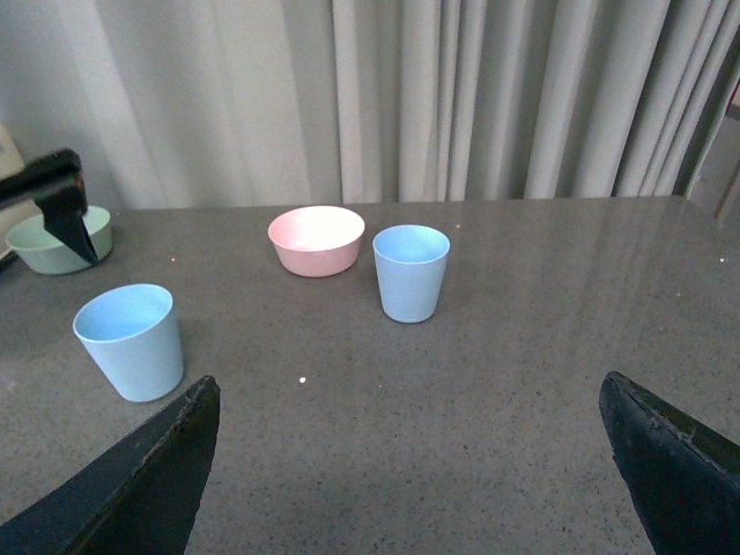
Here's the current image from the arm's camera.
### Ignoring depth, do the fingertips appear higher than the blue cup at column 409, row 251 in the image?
no

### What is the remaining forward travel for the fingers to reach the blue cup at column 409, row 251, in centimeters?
38.0 cm

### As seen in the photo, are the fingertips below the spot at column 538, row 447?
no

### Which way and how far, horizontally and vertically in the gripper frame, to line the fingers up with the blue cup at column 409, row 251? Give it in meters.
right: 0.034 m, down: 0.154 m

